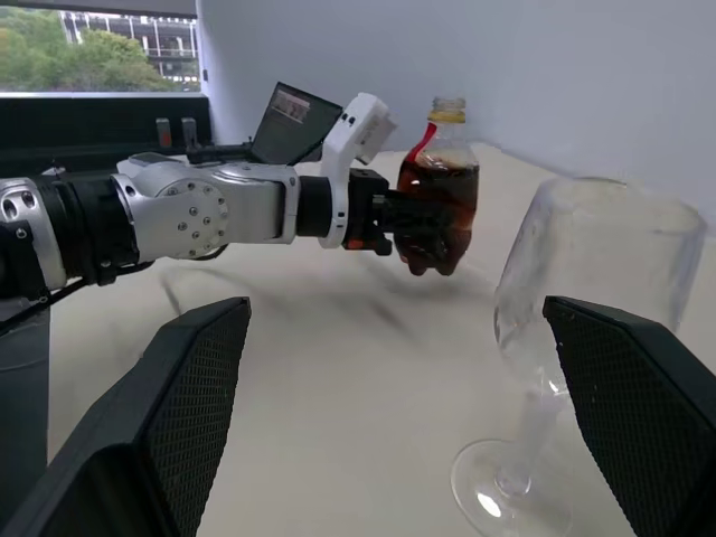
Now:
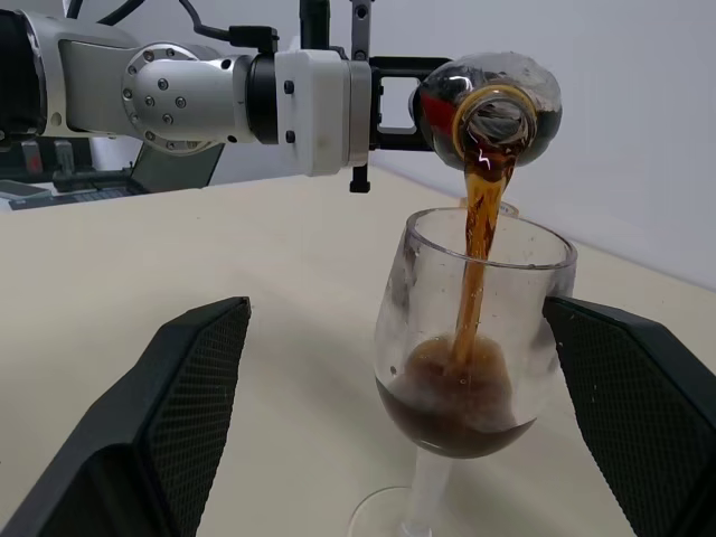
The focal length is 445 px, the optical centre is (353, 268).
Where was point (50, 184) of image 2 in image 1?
[184, 156]
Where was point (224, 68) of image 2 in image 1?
moved
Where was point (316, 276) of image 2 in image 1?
hidden
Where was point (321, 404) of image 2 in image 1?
[444, 358]
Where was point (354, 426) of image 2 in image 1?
[474, 379]
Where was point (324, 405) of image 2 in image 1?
[447, 359]
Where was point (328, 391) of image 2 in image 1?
[450, 347]
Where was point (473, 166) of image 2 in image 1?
moved
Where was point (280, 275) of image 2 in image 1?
hidden
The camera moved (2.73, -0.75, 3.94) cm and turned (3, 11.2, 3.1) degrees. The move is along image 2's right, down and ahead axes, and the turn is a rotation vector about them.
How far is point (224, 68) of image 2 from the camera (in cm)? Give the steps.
Same point in image 1: it moved, so can't triangulate
Depth by eye ~ 22.1 cm
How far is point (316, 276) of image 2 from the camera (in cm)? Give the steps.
Same point in image 1: hidden, so can't triangulate
Depth by eye ~ 44.5 cm
